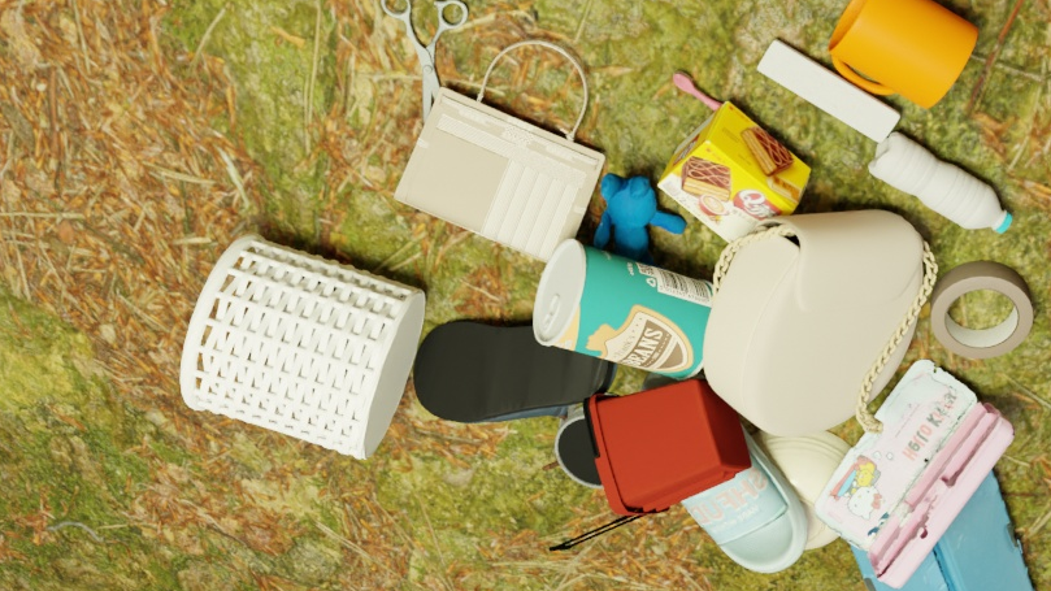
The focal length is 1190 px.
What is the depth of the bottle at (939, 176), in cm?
107.4
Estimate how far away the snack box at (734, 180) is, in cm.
108.8
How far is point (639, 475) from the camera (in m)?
1.094
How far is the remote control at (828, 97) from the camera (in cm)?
105.4
